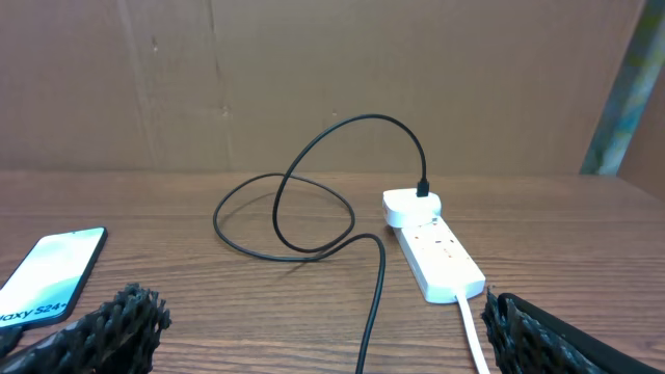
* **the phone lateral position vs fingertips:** Left 29.4 cm
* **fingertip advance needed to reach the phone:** 19.2 cm
